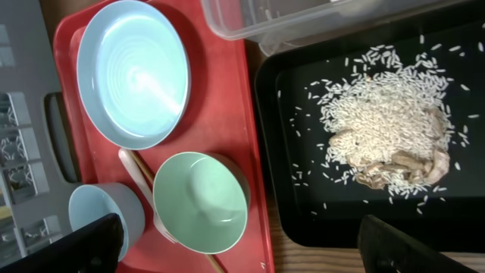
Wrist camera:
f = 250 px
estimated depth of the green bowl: 0.32m
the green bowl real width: 0.11m
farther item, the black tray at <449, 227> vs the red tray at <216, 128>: the red tray
